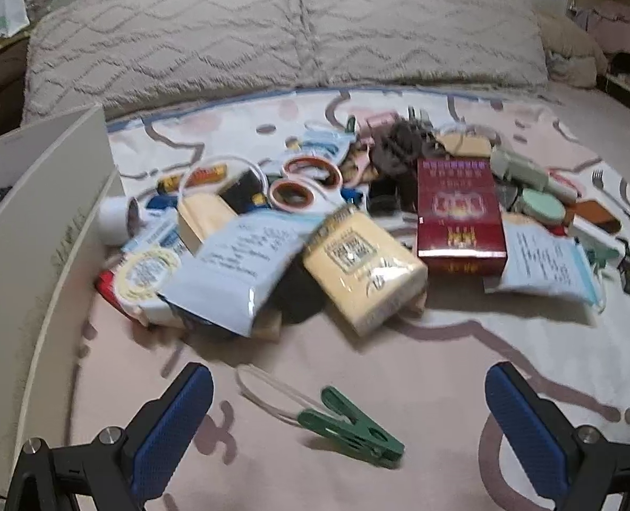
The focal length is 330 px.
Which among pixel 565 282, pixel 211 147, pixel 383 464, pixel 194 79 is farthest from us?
pixel 194 79

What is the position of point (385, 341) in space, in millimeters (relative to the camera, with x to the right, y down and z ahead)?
(40, 50, 182)

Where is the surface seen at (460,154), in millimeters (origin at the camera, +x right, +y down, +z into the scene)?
(139, -100, 285)

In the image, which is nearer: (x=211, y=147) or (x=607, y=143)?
(x=211, y=147)

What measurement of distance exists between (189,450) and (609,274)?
348 mm

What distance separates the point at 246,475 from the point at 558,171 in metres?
0.464

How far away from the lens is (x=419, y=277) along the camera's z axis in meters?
0.177

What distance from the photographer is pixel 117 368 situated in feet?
0.570

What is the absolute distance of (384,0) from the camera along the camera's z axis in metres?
0.562

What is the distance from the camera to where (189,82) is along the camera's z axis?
52.2cm

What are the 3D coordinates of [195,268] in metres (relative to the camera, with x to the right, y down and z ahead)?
(-0.071, 0.007, 0.186)

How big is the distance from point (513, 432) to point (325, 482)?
0.092m

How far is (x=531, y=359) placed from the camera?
160 millimetres

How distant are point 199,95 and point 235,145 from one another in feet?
0.912

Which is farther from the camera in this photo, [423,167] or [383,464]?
[423,167]

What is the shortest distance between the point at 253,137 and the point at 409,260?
0.902 feet

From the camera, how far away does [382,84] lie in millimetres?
595

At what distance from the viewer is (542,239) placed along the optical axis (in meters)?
0.197

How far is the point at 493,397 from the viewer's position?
0.091 metres

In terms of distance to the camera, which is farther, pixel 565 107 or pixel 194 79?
pixel 565 107

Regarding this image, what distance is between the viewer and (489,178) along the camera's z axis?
20.0 cm

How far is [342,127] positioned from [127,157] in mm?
284

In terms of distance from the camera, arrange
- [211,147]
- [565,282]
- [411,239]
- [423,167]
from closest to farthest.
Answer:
[565,282]
[423,167]
[411,239]
[211,147]
